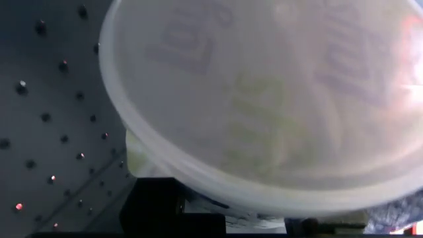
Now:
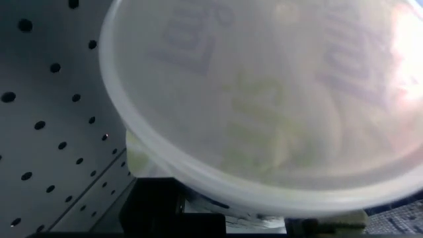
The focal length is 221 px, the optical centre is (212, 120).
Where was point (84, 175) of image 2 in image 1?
[84, 172]
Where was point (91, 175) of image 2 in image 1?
[90, 172]
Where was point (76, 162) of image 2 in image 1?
[77, 157]
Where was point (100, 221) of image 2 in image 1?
[95, 221]
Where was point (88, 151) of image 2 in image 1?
[88, 147]
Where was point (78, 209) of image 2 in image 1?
[76, 205]
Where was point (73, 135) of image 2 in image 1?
[75, 130]
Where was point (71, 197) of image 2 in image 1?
[69, 191]
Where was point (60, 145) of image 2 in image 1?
[64, 139]
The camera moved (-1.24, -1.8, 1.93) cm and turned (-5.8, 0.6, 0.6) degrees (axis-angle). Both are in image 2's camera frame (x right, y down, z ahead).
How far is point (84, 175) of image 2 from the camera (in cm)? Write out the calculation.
In image 1: (84, 172)
Lens distortion: small
Corrected for the turn = (84, 172) rotated by (5.8, -0.6, -0.6) degrees = (84, 150)
Shift in y = 150 − 175 = -25 px
Pixels from centre = 150 − 120 = 30 px
Depth = (focal length × move down − pixels from centre × move ahead) ÷ shift = (221 × (-1.8) − 30 × 1.93) ÷ (-25) = (-397.8 − 57.9) ÷ (-25) = -455.7 ÷ (-25) = 18.2 cm
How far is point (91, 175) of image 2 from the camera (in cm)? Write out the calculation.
In image 1: (90, 172)
Lens distortion: small
Corrected for the turn = (90, 172) rotated by (5.8, -0.6, -0.6) degrees = (90, 150)
Shift in y = 150 − 175 = -25 px
Pixels from centre = 150 − 120 = 30 px
Depth = (focal length × move down − pixels from centre × move ahead) ÷ shift = (221 × (-1.8) − 30 × 1.93) ÷ (-25) = (-397.8 − 57.9) ÷ (-25) = -455.7 ÷ (-25) = 18.2 cm
